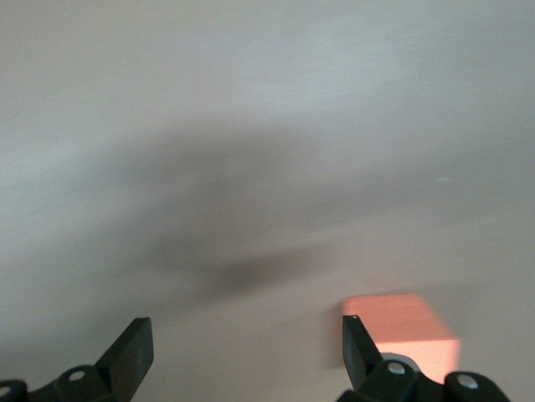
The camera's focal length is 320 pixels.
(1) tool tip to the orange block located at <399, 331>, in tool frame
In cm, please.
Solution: Move 10.6cm to the right, 4.1cm down and 6.3cm forward.
